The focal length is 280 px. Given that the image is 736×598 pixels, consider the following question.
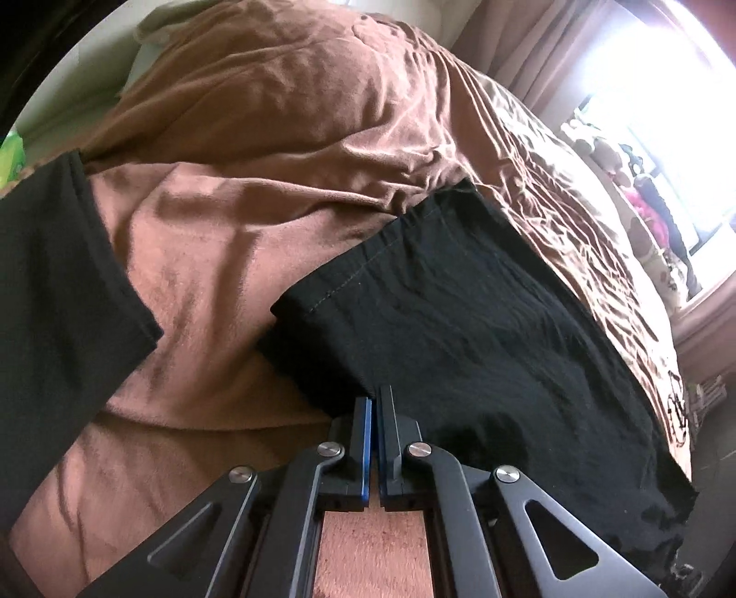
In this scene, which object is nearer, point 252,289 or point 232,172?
point 252,289

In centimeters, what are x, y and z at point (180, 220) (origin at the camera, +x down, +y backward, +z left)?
(-6.5, -15.0, 12.8)

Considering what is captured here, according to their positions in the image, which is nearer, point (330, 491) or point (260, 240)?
point (330, 491)

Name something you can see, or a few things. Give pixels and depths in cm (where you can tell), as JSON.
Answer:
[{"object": "brown blanket", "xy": [221, 258], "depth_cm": 15.5}, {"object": "black pants", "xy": [460, 331]}, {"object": "window", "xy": [658, 138]}]

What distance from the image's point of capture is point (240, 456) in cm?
10.9

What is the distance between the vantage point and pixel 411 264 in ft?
0.644

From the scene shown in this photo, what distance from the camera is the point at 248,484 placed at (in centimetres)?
6.1

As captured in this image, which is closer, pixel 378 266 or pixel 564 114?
pixel 378 266

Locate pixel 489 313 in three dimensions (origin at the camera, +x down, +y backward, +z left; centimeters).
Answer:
(-0.3, -21.1, -9.5)

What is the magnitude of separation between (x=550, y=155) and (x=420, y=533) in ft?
2.808

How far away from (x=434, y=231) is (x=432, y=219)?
0.60 inches

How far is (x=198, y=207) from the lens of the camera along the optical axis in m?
0.156

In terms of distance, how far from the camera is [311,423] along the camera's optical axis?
13.0cm

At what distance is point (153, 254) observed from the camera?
0.435 feet

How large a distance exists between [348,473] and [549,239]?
1.499 feet

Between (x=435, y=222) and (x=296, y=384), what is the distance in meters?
0.178

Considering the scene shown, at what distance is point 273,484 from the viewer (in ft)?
0.221

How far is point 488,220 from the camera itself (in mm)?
254
